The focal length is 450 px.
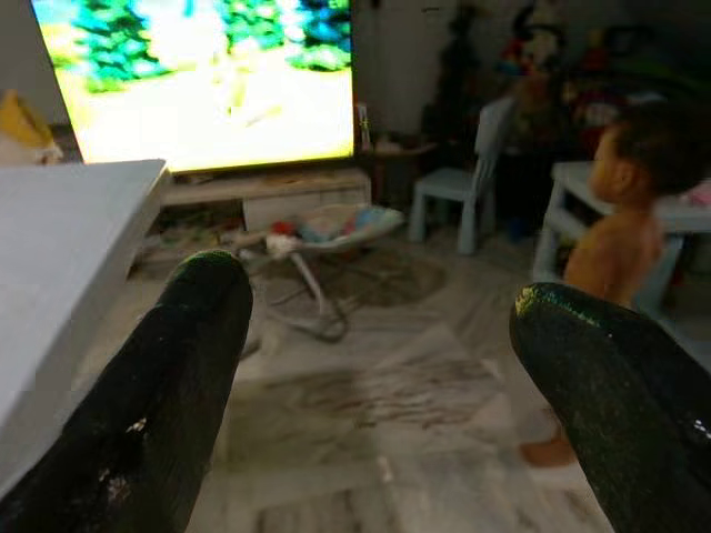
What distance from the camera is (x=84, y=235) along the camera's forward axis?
0.513m

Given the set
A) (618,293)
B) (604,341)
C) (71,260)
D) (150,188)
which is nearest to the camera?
(604,341)

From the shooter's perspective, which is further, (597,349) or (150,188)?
(150,188)

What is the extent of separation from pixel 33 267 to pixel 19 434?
0.234m

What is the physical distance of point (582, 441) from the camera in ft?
0.262

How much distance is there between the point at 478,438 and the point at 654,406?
43.71 inches

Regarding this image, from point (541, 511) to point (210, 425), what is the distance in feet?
3.418

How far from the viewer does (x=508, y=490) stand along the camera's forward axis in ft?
3.138

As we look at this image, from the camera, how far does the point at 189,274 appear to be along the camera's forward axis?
0.087 meters

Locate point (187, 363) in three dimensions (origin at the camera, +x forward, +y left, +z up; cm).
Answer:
(6.7, 2.6, -1.5)

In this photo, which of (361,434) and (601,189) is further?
(361,434)

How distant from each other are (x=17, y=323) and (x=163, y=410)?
39.8 cm

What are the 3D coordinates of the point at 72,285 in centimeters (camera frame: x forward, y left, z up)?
(41.4, 26.3, -2.0)

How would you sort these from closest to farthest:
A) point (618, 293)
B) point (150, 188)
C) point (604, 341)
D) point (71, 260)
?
point (604, 341) < point (71, 260) < point (150, 188) < point (618, 293)

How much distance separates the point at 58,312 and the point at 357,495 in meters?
0.778

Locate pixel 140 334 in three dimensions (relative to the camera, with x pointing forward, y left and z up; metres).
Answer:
(0.071, 0.035, -0.011)

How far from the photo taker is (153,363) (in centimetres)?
6.4

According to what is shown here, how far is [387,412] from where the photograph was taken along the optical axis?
1.149m

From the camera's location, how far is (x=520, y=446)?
3.431 ft

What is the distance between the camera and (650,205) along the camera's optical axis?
803 mm

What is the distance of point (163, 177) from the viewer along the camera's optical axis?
721 millimetres

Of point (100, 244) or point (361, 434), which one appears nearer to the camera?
point (100, 244)

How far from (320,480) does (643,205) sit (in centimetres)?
85.0
